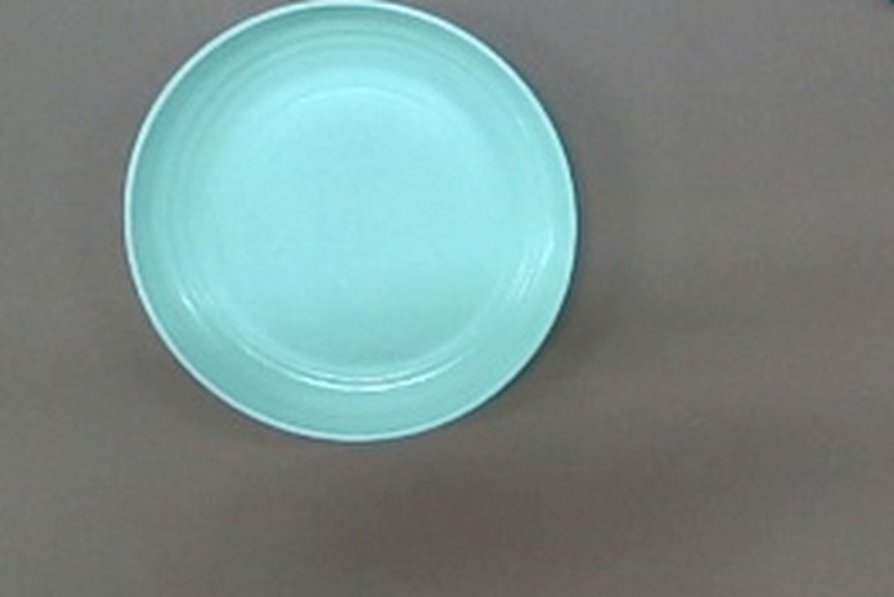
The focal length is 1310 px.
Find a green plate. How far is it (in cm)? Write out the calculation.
Location: (349, 177)
Edges: (126, 220), (575, 220)
Apparent size = 575 - 126 = 449 px
Physical size: about 19.8 cm
Distance from the camera = focal length * physical size / apparent size = 1310 * 19.8 / 449 = 57.8 cm
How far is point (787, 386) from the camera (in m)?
0.630
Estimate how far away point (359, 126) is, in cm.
59.0
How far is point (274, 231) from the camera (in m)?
0.596
